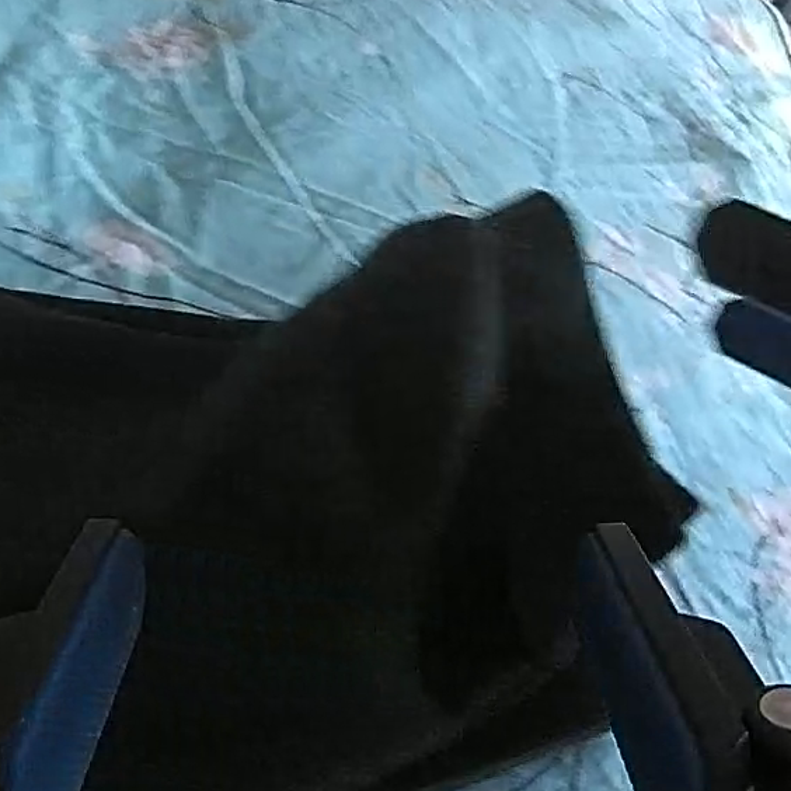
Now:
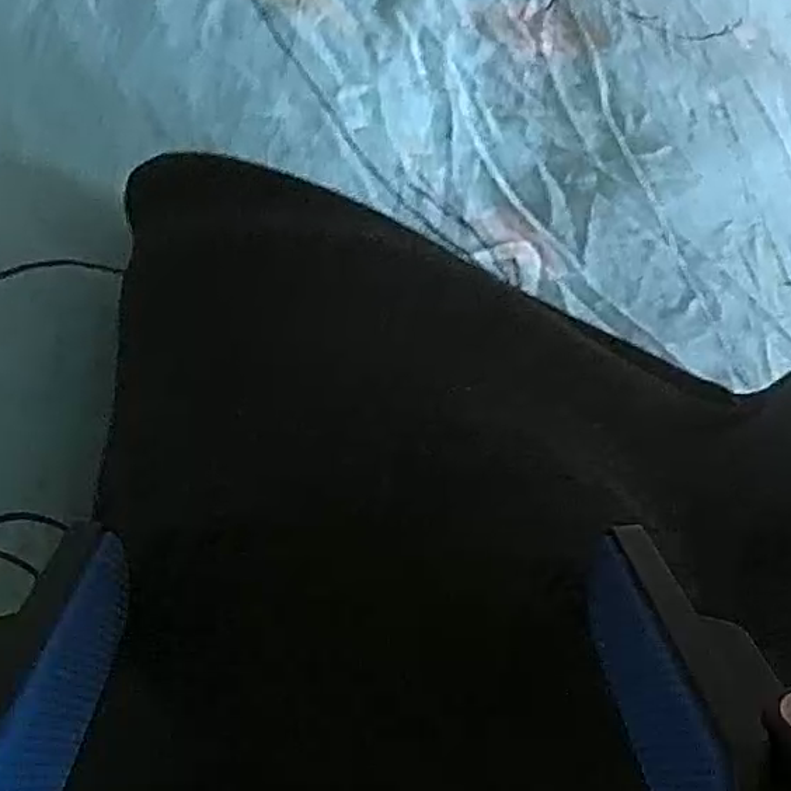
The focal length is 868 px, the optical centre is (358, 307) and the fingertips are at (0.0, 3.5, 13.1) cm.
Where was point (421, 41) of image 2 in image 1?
[32, 95]
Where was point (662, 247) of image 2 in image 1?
[290, 208]
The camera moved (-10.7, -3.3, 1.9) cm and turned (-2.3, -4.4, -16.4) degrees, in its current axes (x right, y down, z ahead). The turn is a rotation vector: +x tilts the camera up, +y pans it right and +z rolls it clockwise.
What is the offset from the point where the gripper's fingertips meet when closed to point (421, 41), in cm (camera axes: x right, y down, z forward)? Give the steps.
Same point in image 1: (32, 95)
Lens distortion: too large to triangulate
Depth ~ 33.7 cm
Right of the camera ~ 2.5 cm
Down from the camera ~ -10.7 cm
Offset = (right, down, depth) - fingertips = (2.5, -10.7, 33.7) - (0.0, 3.5, 13.1) = (2.5, -14.2, 20.6) cm
Between the fingers? no
